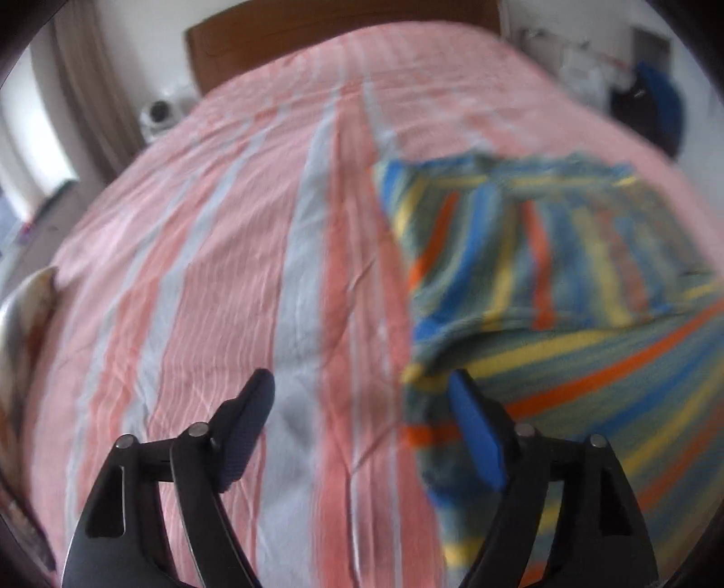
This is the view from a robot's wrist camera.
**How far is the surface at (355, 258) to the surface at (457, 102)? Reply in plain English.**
roughly 446 millimeters

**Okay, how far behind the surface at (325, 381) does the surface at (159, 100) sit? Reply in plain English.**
Roughly 946 millimeters farther from the camera.

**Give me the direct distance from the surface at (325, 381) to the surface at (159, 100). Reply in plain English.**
Looks like 2061 millimeters.

